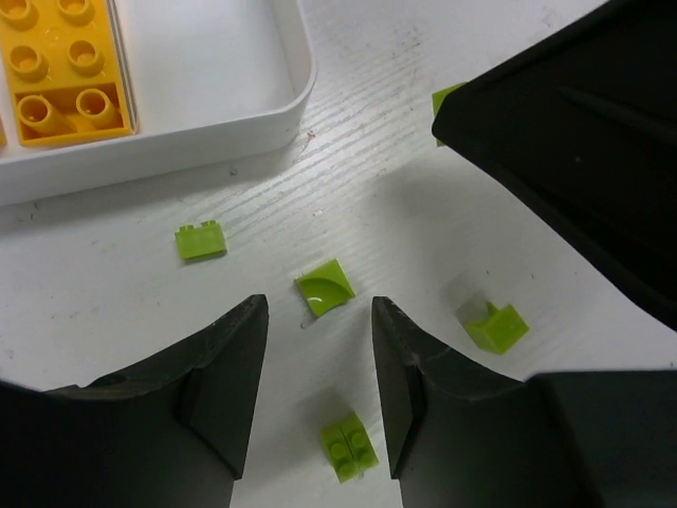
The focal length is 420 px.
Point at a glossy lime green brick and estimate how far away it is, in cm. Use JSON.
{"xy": [497, 333], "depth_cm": 15.6}
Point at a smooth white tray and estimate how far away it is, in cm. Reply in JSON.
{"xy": [222, 69], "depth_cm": 15.5}
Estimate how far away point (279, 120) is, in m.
0.128
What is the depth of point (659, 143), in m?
0.074
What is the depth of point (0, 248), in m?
0.140
